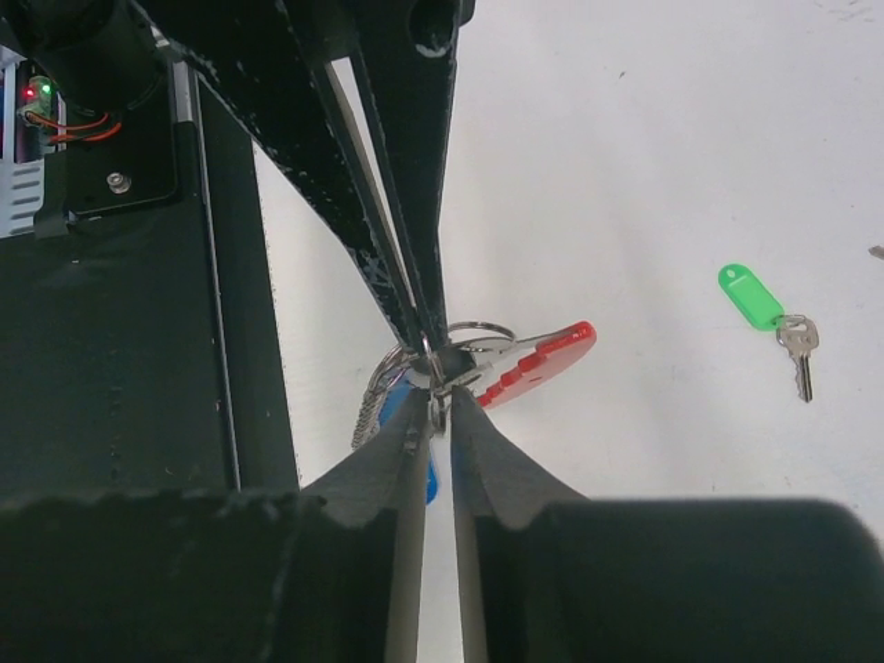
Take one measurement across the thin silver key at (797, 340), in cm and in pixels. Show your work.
Real size ≈ 4.4 cm
Endpoints: (797, 315), (797, 386)
Size in pixels = 386 − 315 = 71 px
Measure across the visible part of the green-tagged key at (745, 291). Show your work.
Real size ≈ 4.8 cm
Endpoints: (724, 267), (777, 327)
Size in pixels = √((777 − 724)² + (327 − 267)²) = 80 px
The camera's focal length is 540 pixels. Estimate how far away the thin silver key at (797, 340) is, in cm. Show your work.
Depth = focal length × real size ÷ size in pixels = 540 × 4.4 ÷ 71 = 33.5 cm
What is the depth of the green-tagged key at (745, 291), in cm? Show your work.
Depth = focal length × real size ÷ size in pixels = 540 × 4.8 ÷ 80 = 32.4 cm
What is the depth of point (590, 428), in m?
0.308
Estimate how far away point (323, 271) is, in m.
0.338
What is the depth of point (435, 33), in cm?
8.8
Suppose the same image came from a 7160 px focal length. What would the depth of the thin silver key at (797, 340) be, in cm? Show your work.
Depth = focal length × real size ÷ size in pixels = 7160 × 4.4 ÷ 71 = 443.7 cm
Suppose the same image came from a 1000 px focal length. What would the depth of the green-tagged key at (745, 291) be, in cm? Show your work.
Depth = focal length × real size ÷ size in pixels = 1000 × 4.8 ÷ 80 = 60.0 cm
